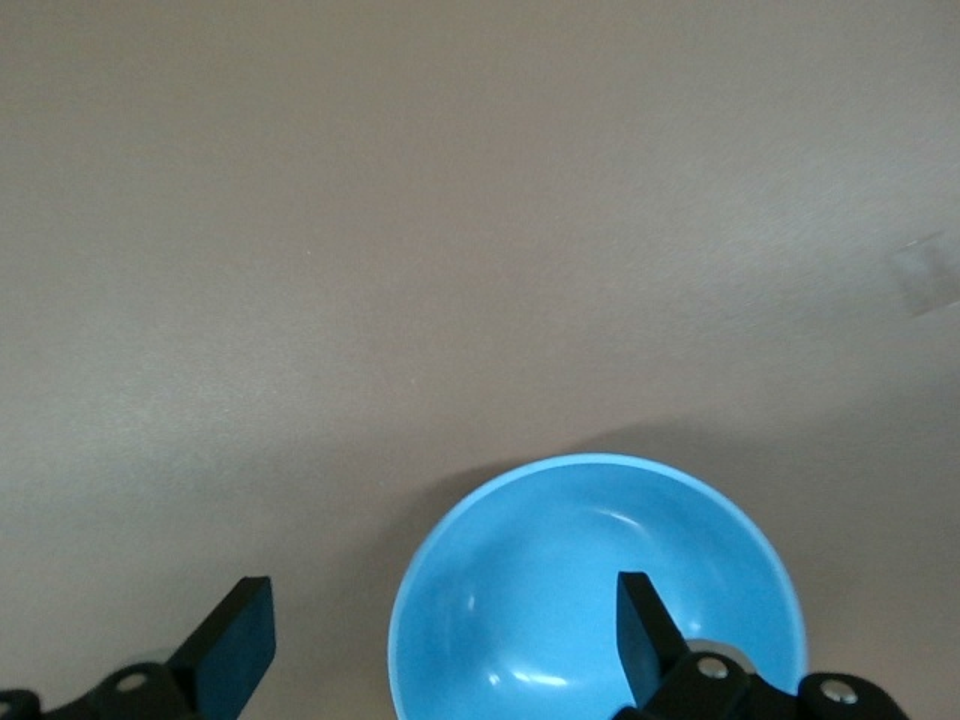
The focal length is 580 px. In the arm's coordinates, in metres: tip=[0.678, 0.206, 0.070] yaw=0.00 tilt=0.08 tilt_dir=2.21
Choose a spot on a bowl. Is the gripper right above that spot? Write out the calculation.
Bowl: at (570, 600)
Spot straight below the gripper: (460, 544)
Error right in the picture ≈ 0.040 m
Error up in the picture ≈ -0.033 m
Picture right, in the arm's axes = (cos(yaw), sin(yaw)) = (cos(0.00), sin(0.00)) = (1.000, 0.000)
Picture up, in the arm's axes = (-sin(yaw), cos(yaw)) = (0.000, 1.000)
Move = error right * picture right + error up * picture up = 0.040 * (1.000, 0.000) + (-0.033) * (0.000, 1.000) = (0.040, -0.033) m
Target = tip + move = (0.678, 0.206) + (0.040, -0.033) = (0.718, 0.173) m
Distance to move = sqrt(0.040^2 + (-0.033)^2) = 0.052 m
Lined up (within 0.02 m)? 0.052 >= 0.02, so no
